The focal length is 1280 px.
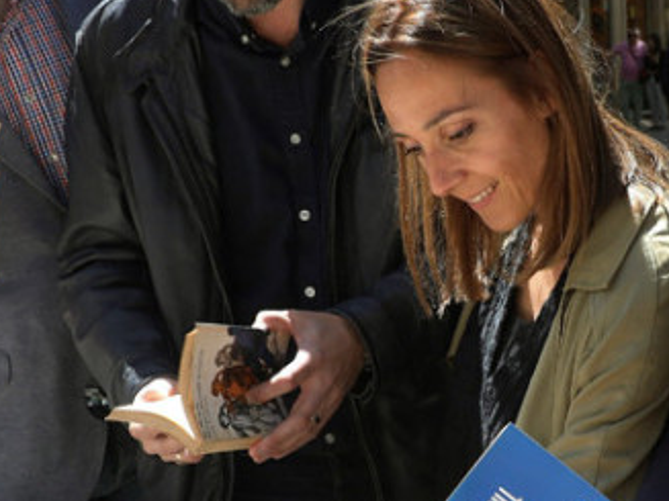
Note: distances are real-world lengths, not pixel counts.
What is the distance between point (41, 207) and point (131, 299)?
0.33 m

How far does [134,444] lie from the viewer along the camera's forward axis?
2527mm

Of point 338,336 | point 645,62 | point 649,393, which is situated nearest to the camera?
point 649,393

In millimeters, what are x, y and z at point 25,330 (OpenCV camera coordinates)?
(-570, 146, 2358)

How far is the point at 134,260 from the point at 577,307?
2.79ft

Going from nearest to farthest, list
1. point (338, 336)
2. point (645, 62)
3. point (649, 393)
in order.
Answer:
point (649, 393) → point (338, 336) → point (645, 62)

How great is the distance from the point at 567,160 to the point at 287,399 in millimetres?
563

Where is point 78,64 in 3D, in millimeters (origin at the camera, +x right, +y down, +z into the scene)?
(-454, -330, 2242)

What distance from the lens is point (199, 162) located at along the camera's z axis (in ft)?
7.06

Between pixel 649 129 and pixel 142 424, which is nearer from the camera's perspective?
pixel 142 424

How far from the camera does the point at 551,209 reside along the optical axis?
1.77 m

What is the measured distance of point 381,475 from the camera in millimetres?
2173

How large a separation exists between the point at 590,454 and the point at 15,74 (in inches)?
53.6

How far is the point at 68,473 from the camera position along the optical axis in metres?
2.42

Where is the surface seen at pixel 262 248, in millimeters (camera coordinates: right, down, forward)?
(-122, -4, 2177)

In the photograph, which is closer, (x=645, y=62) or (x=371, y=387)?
(x=371, y=387)

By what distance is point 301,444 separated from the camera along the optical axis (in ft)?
6.60

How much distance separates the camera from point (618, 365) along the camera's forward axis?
1.62 metres

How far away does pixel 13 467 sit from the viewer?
7.83 ft

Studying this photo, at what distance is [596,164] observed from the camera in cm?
177

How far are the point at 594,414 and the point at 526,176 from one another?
36 cm

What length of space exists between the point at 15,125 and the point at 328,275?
2.30ft

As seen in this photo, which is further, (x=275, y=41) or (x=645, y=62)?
(x=645, y=62)
